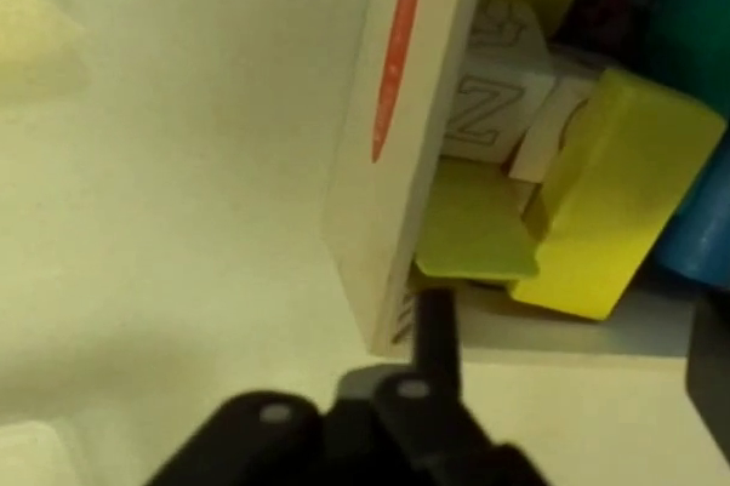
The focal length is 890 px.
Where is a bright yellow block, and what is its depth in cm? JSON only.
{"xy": [644, 137], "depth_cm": 19.8}
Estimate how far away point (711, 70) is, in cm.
21.0
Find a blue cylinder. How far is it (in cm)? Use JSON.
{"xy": [709, 236], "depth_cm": 23.8}
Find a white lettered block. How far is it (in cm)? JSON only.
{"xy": [505, 79], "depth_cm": 19.4}
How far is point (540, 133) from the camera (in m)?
0.206
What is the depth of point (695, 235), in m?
0.239
